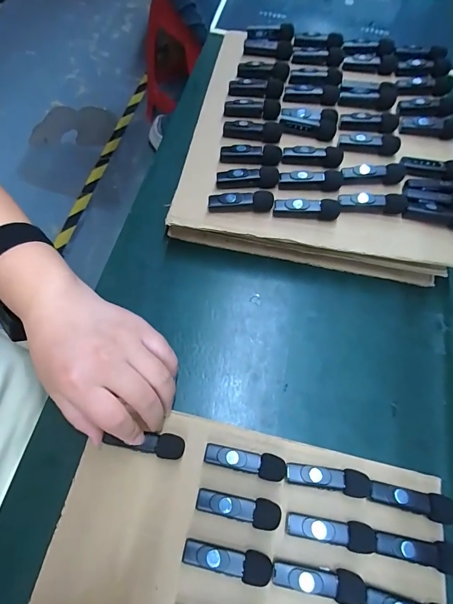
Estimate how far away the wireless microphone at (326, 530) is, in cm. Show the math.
Opposite edges: (286, 519), (376, 542)
Actual span across the view ≈ 7.1 cm
Apparent span = √((376 − 286)² + (542 − 519)²) = 93 px
Focal length ≈ 330 px
Distance from the camera = focal length × actual span / apparent span = 330 × 7.1 / 93 = 25.2 cm
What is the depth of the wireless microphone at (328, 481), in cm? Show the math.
Opposite edges: (286, 470), (371, 487)
Actual span across the view ≈ 7.0 cm
Apparent span = √((371 − 286)² + (487 − 470)²) = 87 px
Distance from the camera = focal length × actual span / apparent span = 330 × 7.0 / 87 = 26.6 cm
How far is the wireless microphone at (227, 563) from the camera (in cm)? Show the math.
Opposite edges: (184, 546), (272, 573)
Actual span across the view ≈ 6.8 cm
Apparent span = √((272 − 184)² + (573 − 546)²) = 92 px
Distance from the camera = focal length × actual span / apparent span = 330 × 6.8 / 92 = 24.4 cm
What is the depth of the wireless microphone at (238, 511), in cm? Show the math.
Opposite edges: (197, 494), (280, 520)
Actual span across the view ≈ 6.8 cm
Apparent span = √((280 − 197)² + (520 − 494)²) = 87 px
Distance from the camera = focal length × actual span / apparent span = 330 × 6.8 / 87 = 25.8 cm
